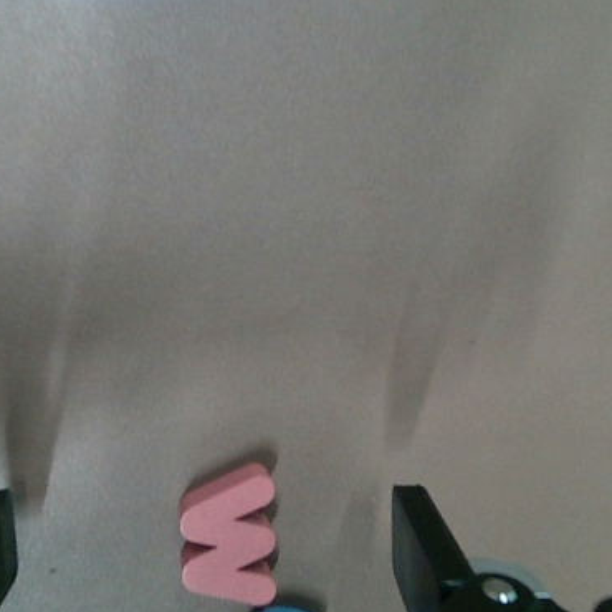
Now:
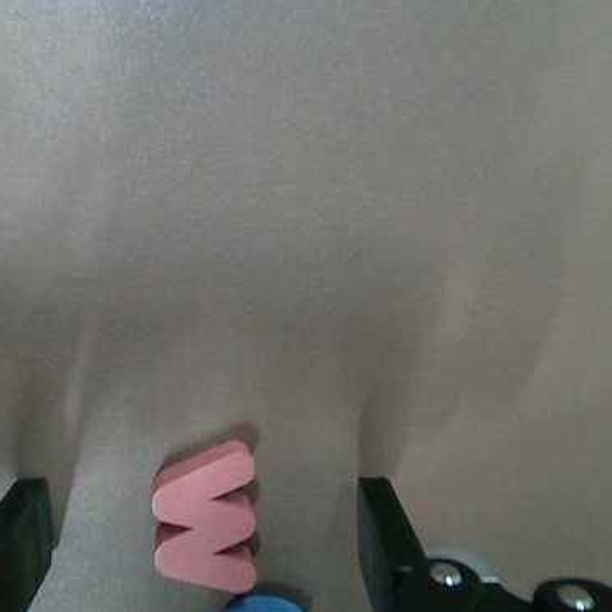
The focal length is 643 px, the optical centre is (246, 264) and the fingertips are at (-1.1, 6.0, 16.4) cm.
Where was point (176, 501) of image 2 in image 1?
[201, 521]
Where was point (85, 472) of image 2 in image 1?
[110, 490]
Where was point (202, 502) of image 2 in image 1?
[226, 522]
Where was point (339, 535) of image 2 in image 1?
[352, 548]
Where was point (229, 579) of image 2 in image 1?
[250, 593]
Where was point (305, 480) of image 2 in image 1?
[320, 498]
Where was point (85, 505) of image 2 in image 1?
[112, 523]
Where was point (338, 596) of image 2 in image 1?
[350, 605]
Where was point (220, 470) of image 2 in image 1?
[243, 492]
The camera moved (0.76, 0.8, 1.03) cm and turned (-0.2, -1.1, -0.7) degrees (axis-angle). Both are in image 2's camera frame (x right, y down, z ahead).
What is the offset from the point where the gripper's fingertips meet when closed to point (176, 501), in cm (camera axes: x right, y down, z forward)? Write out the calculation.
Match in image 1: (201, 521)
Lens distortion: small
With the camera's turn undone = (201, 521) rotated by (0.2, 1.1, 0.7) degrees = (210, 518)
Shift in x = 210 - 176 = 34 px
Pixels from centre = 210 - 246 = -36 px
Depth = (focal length * move right - pixels from centre * move ahead) / shift = (643 * 0.76 - (-36) * 1.03) / 34 = (488.68 - (-37.08)) / 34 = 525.76 / 34 = 15.5 cm
Right of the camera = (x - centre x) * depth / focal length = (176 - 246) * 15.5 / 643 = -1.7 cm
Down from the camera = (y - centre y) * depth / focal length = (501 - 264) * 15.5 / 643 = 5.7 cm
From the fingertips = (right, down, depth) - fingertips = (-1.7, 5.7, 15.5) - (-1.1, 6.0, 16.4) = (-0.6, -0.3, -0.9) cm
If I closed now, would that point be between the fingertips? yes
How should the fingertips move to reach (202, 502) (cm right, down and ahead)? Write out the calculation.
Match in image 1: (226, 522)
Lens distortion: small
With the camera's turn undone = (226, 522) rotated by (0.2, 1.1, 0.7) degrees = (235, 519)
Shift in x = 235 - 202 = 33 px
Pixels from centre = 235 - 246 = -11 px
Depth = (focal length * move right - pixels from centre * move ahead) / shift = (643 * 0.76 - (-11) * 1.03) / 33 = (488.68 - (-11.33)) / 33 = 500.01 / 33 = 15.2 cm
Right of the camera = (x - centre x) * depth / focal length = (202 - 246) * 15.2 / 643 = -1.0 cm
Down from the camera = (y - centre y) * depth / focal length = (502 - 264) * 15.2 / 643 = 5.6 cm
From the fingertips = (right, down, depth) - fingertips = (-1.0, 5.6, 15.2) - (-1.1, 6.0, 16.4) = (0.1, -0.4, -1.2) cm
If I closed now, would that point be between the fingertips? yes
